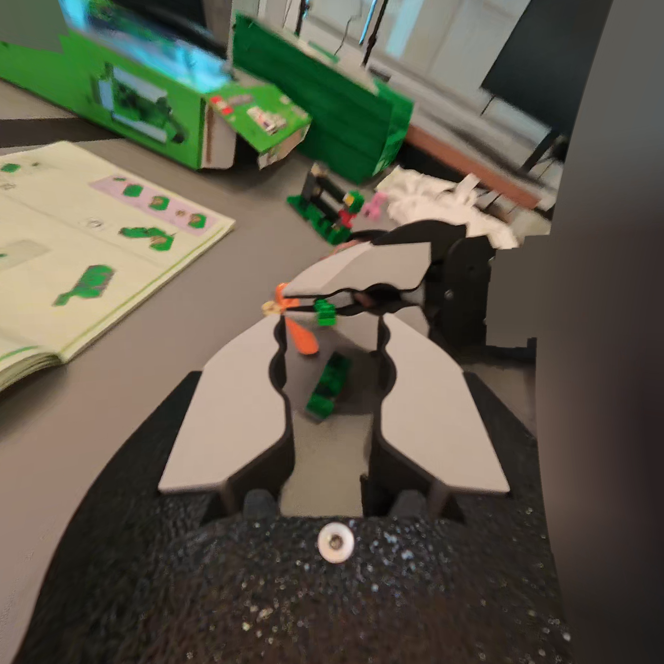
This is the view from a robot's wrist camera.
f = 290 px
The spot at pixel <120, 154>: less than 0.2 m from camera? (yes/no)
No
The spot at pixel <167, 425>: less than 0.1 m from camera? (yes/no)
Yes
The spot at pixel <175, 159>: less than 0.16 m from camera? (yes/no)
No
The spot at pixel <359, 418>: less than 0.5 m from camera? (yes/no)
Yes
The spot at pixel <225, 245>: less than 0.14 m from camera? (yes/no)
No
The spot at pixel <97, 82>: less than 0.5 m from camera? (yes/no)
Yes
